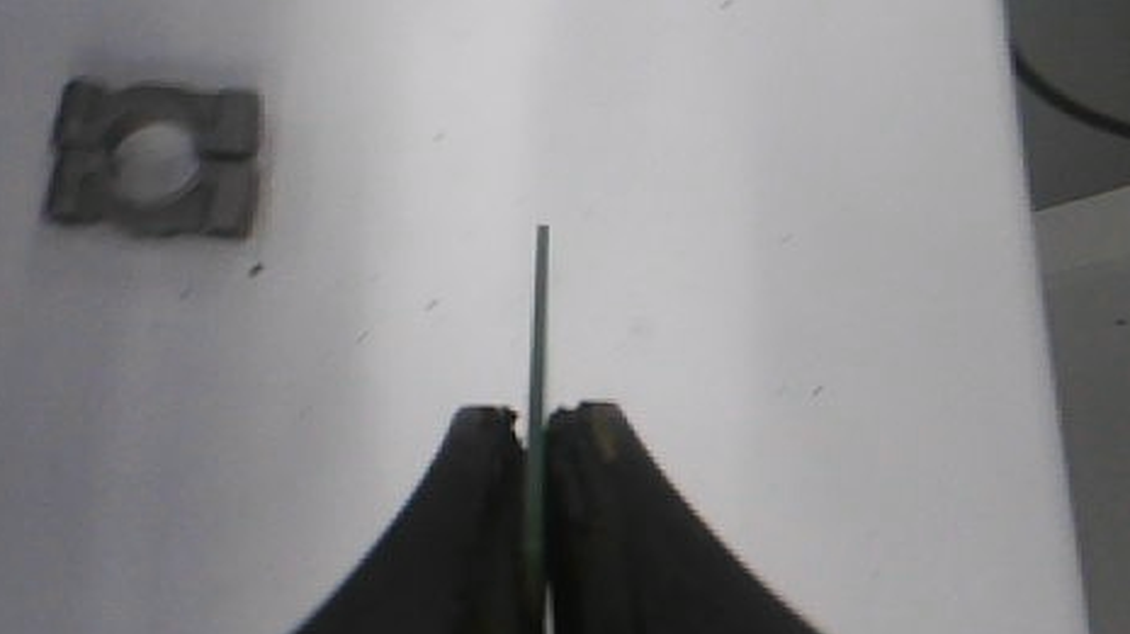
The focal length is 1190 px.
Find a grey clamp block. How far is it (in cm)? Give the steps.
Location: (215, 202)
Edge pixels: (58, 152), (256, 167)
Apparent size = √((256 − 58)² + (167 − 152)²) = 199 px
Actual size ≈ 5.3 cm
Distance = focal length × actual size ÷ apparent size = 1190 × 5.3 ÷ 199 = 31.7 cm
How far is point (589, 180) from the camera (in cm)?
33.3
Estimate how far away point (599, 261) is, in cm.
32.5
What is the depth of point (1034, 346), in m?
0.32
